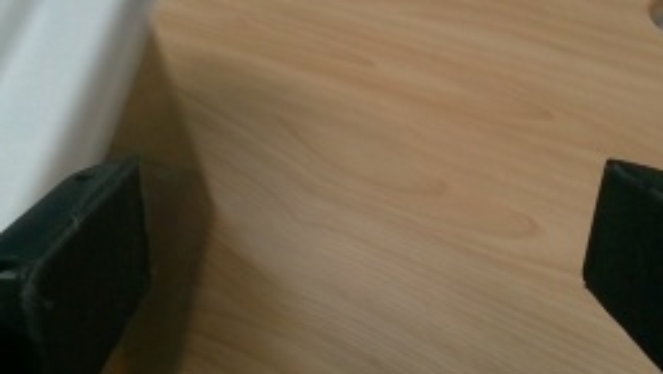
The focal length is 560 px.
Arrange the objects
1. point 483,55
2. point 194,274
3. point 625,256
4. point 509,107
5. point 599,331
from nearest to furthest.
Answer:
point 625,256
point 599,331
point 194,274
point 509,107
point 483,55

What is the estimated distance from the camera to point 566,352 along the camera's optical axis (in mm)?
205

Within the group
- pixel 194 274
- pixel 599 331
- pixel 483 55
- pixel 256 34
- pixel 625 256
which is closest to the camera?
pixel 625 256

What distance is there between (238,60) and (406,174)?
13.3 cm

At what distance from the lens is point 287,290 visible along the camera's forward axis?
0.772ft

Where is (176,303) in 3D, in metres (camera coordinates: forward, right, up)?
(0.239, -0.066, -0.049)

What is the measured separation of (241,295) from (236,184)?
0.060 m

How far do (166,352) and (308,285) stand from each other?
0.063 meters

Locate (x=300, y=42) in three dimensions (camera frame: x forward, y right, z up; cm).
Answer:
(33.4, -1.9, 8.7)

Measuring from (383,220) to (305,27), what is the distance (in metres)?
0.151

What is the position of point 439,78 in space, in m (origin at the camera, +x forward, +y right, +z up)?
(0.298, 0.057, 0.058)

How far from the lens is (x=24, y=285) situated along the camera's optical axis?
60mm

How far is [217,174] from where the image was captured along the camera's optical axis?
0.280 metres

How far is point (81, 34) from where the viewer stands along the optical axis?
0.522ft

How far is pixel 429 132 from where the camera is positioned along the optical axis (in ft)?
0.907

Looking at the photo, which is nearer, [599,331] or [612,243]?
[612,243]

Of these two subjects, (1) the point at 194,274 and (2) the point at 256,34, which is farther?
(2) the point at 256,34

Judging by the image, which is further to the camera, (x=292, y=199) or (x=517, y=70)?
(x=517, y=70)

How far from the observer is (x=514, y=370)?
203mm

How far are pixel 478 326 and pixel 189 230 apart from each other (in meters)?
0.134

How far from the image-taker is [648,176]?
0.088m

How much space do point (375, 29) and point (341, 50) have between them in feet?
0.082

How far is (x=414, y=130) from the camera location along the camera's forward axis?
0.914 feet
